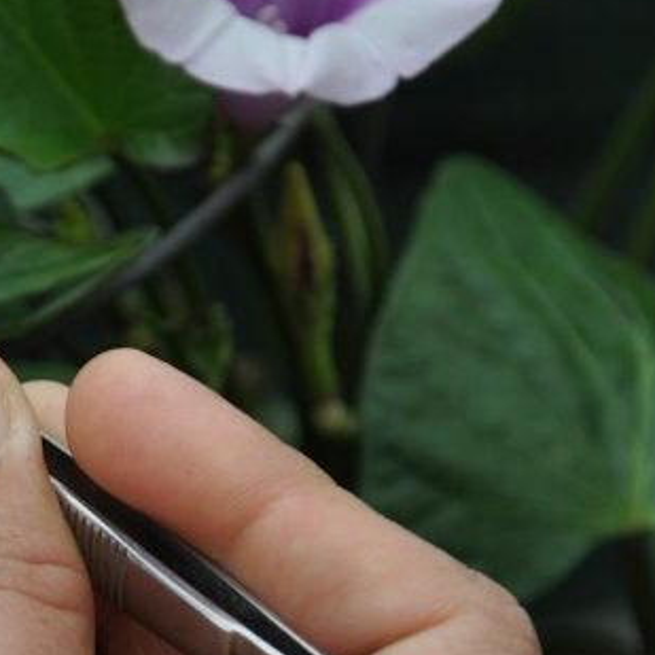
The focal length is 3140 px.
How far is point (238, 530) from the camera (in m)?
0.366
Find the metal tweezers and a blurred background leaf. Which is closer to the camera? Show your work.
Metal tweezers: at (155, 575), depth: about 35.4 cm
Blurred background leaf: at (516, 386), depth: about 47.0 cm
Depths: 35.4 < 47.0
Closer to the camera: metal tweezers
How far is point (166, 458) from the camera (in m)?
0.366
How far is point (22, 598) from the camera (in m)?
0.340
